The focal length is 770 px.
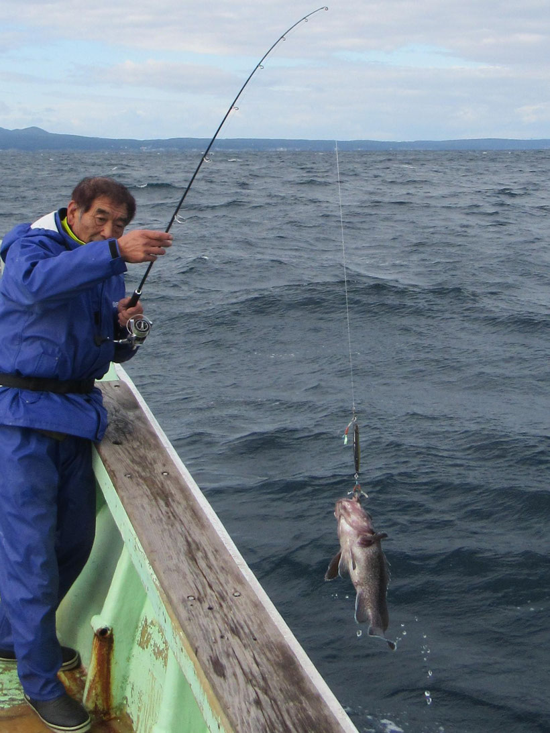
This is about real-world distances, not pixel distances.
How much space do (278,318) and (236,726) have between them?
407 inches

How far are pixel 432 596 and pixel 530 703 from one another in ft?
3.35

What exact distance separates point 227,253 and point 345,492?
1323cm

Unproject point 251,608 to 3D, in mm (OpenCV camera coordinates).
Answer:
(-68, 691, 2213)

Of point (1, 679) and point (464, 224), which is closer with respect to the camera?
point (1, 679)

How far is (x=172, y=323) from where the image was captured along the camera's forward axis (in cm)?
1215

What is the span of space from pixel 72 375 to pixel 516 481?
4813 mm

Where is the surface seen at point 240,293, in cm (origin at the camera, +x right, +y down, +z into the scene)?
(-63, -132, 1404)

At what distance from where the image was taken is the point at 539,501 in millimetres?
6301

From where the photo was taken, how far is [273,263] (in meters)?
17.1

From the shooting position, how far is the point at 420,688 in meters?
4.33

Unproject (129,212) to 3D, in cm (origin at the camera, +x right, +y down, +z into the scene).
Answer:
(-53, -56, 281)

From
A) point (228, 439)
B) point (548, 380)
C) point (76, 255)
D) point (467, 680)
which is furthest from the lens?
point (548, 380)

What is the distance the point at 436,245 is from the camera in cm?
1939

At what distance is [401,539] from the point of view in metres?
5.72

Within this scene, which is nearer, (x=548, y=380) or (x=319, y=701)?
(x=319, y=701)

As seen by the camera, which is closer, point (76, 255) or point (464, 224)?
point (76, 255)

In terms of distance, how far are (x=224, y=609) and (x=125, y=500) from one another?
2.28 ft

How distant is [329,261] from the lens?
1733cm

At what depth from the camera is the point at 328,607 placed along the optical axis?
16.6 ft

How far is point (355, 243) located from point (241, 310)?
26.2 feet

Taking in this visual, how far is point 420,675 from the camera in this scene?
173 inches

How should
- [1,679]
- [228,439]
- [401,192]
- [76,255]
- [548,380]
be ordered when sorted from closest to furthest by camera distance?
[76,255] < [1,679] < [228,439] < [548,380] < [401,192]
